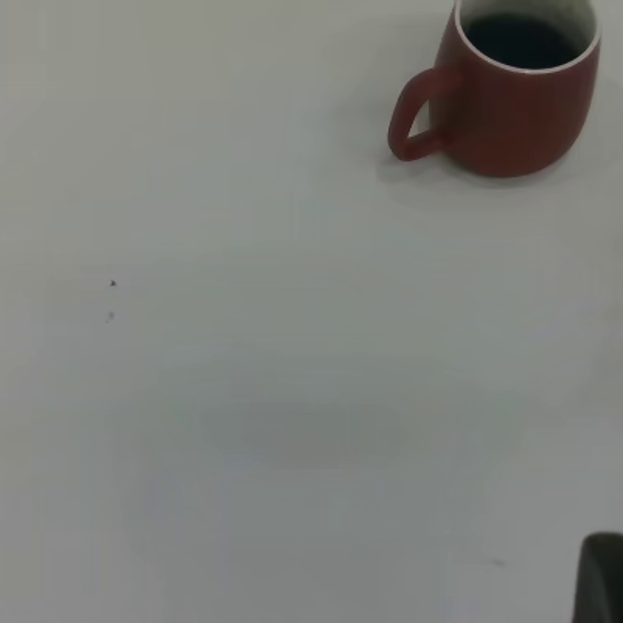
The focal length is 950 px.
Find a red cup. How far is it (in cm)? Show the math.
Location: (504, 120)
Opposite edges: (431, 68), (590, 98)
Size in the image = sqrt((590 - 431)^2 + (98 - 68)^2) = 162 px
True size ≈ 9.4 cm
Depth = focal length * true size / size in the image = 950 * 9.4 / 162 = 55.1 cm
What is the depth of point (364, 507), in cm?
48.9
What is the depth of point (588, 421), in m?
0.510
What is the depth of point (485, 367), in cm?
52.5
